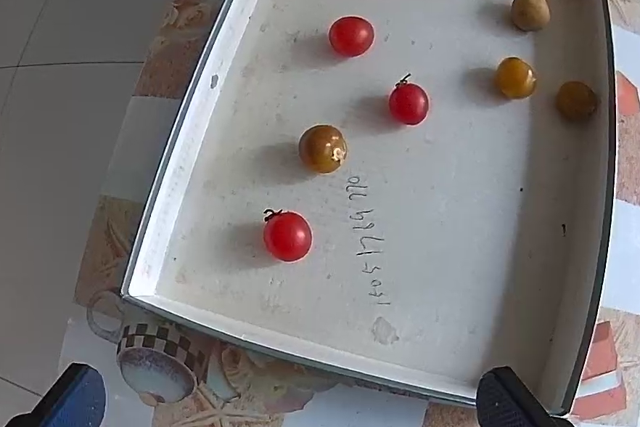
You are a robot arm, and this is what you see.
To centre the tan round fruit near (531, 9), which direction would be counterproductive to pan, left or right?
left
After applying np.flipud to the image, which would appear lower, the red tomato near (285, 229) or the tan round fruit near (531, 9)?
the tan round fruit
To grab the shallow white tray near (479, 210), should the gripper move toward the right or left side of the image?
right
